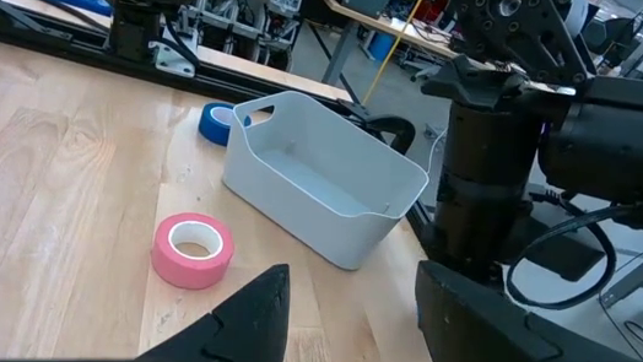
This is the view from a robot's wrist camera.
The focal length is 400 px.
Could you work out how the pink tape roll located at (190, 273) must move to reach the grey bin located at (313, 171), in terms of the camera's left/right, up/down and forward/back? Right 9.3 cm, up 9.7 cm, forward 20.7 cm.
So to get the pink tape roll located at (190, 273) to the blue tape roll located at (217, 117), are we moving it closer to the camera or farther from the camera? Farther.
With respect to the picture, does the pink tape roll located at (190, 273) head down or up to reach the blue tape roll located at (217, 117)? Up.
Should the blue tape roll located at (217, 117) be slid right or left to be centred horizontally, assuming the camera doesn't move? Right.
